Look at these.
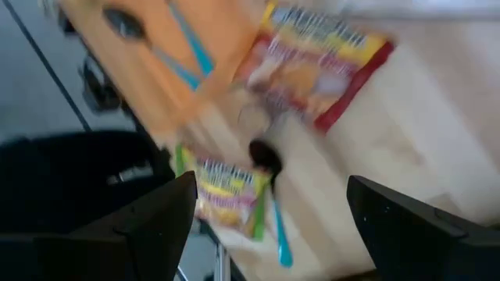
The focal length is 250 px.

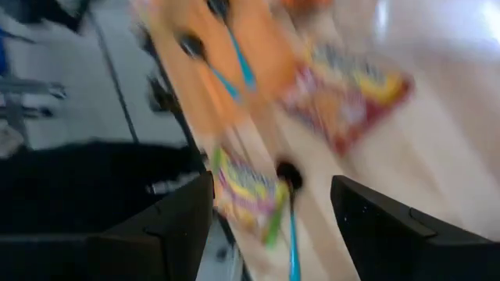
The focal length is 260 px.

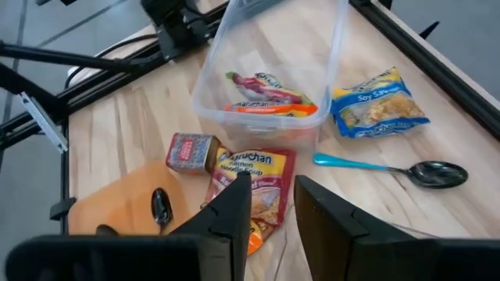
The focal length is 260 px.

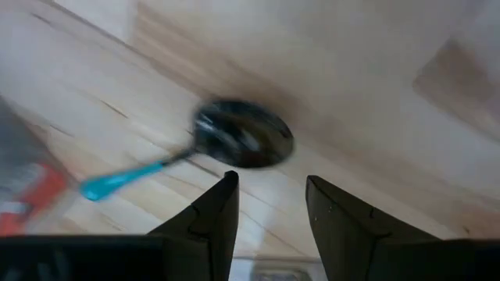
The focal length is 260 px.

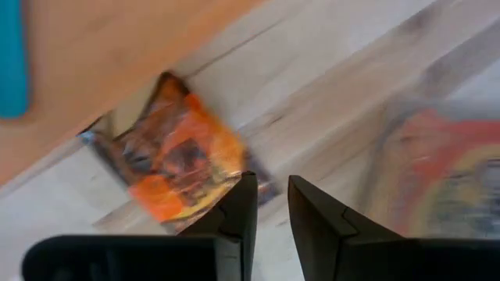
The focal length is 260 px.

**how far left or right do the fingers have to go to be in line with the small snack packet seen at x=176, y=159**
For the small snack packet seen at x=176, y=159: 5.5 centimetres left.

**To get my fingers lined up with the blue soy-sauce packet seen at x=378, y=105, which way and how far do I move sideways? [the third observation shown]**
Best guess: 18.5 centimetres right.

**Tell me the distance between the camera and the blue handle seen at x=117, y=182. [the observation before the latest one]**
19.0 centimetres.

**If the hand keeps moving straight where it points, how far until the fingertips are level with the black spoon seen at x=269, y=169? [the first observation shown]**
About 20.5 centimetres along the axis.

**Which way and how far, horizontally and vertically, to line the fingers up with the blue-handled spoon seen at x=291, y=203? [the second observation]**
5.0 centimetres right and 16.6 centimetres down, then it's aligned.

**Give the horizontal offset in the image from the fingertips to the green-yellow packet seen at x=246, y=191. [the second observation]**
I'd say 1.8 centimetres left.

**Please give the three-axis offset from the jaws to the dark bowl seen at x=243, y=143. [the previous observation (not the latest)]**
It needs 1.4 centimetres left, 1.6 centimetres up and 0.7 centimetres forward.

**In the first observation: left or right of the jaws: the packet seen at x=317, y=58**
My answer: right.

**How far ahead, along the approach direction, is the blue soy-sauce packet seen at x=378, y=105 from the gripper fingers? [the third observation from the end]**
About 28.7 centimetres.

